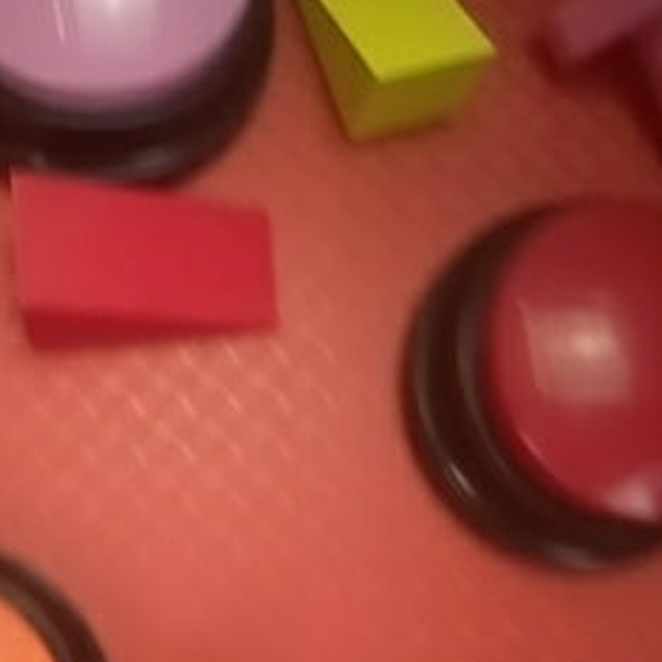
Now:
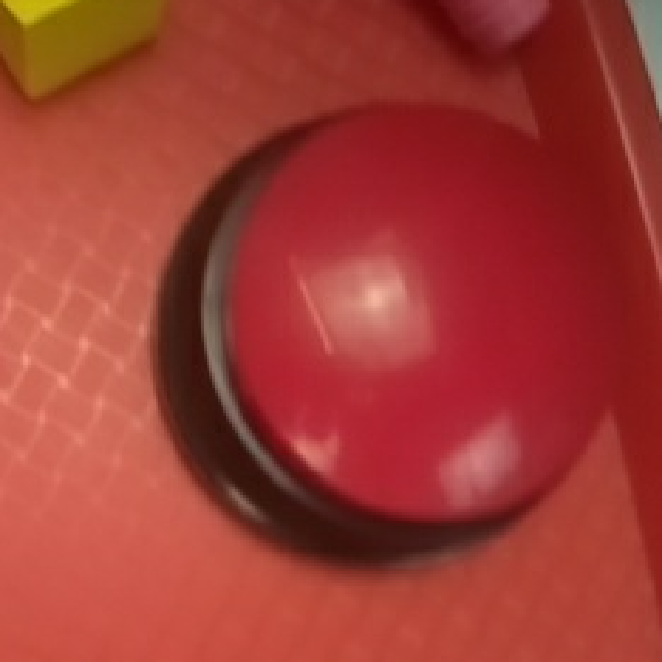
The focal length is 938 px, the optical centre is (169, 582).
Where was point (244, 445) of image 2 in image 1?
[476, 430]
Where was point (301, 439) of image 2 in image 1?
[525, 434]
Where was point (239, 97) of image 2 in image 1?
[506, 177]
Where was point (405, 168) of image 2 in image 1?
[643, 245]
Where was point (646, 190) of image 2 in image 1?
out of view
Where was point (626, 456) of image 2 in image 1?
out of view
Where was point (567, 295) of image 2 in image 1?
out of view
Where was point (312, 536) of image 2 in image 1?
[503, 515]
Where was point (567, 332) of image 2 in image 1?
out of view
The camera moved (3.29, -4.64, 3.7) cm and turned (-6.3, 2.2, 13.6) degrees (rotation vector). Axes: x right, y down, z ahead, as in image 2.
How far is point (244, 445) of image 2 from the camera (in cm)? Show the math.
Same point in image 1: (476, 430)
Lens distortion: small
With the camera's turn undone = (476, 430) rotated by (6.3, -2.2, -13.6) degrees = (388, 259)
Parallax in y = 259 - 445 = -186 px
Pixels from centre = 259 - 582 = -323 px
Depth = (focal length * move down - pixels from centre * move ahead) / parallax = (938 * (-4.64) - (-323) * 3.7) / (-186) = (-4352.32 - (-1195.1)) / (-186) = -3157.22 / (-186) = 17.0 cm
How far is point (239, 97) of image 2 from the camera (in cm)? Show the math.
Same point in image 1: (506, 177)
Lens distortion: too large to triangulate
Estimated depth ≈ 18.1 cm
